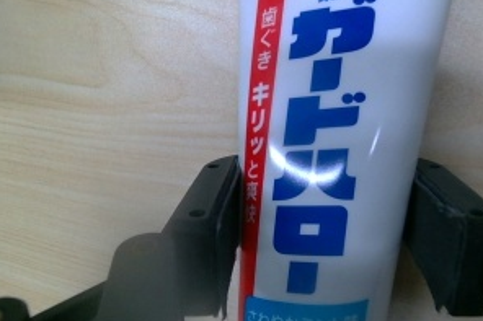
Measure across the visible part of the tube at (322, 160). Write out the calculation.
True span ≈ 3.8 cm
Opposite edges: (241, 160), (416, 161)
Span in the image = √((416 − 241)² + (161 − 160)²) = 175 px
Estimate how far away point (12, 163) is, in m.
0.143
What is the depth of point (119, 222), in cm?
13.6
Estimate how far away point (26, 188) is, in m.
0.144
